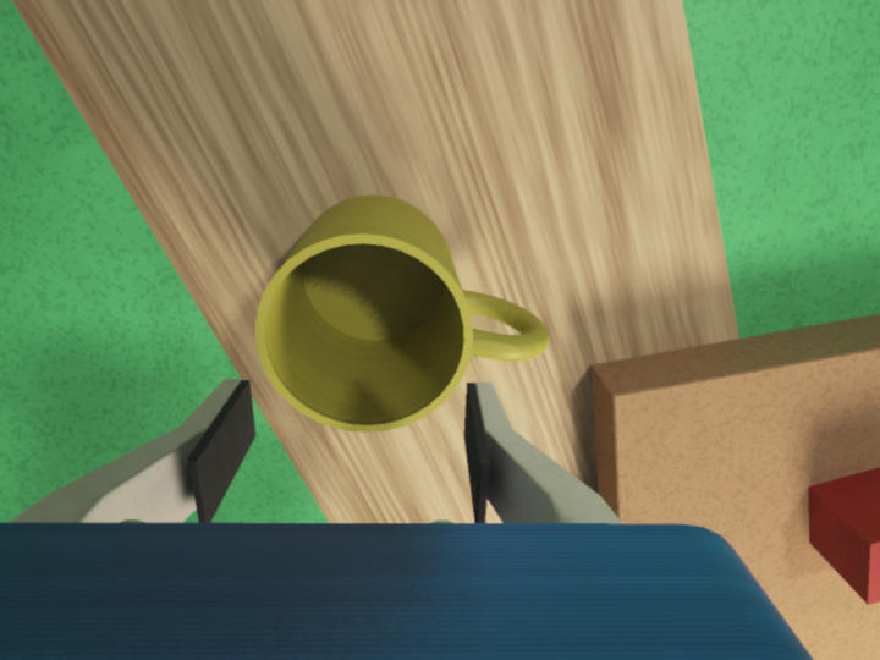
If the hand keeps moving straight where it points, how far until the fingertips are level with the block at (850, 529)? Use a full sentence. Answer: The along-axis distance from the fingertips to the block at (850, 529) works out to 8.1 centimeters.
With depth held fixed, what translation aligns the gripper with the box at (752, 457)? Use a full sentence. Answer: Lining up the fingers on the box at (752, 457) means moving them 17.8 centimeters right and 9.3 centimeters down.
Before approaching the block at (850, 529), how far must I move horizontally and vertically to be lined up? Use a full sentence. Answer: The end effector points straight at the block at (850, 529) after shifting 21.5 centimeters right and 11.6 centimeters down.
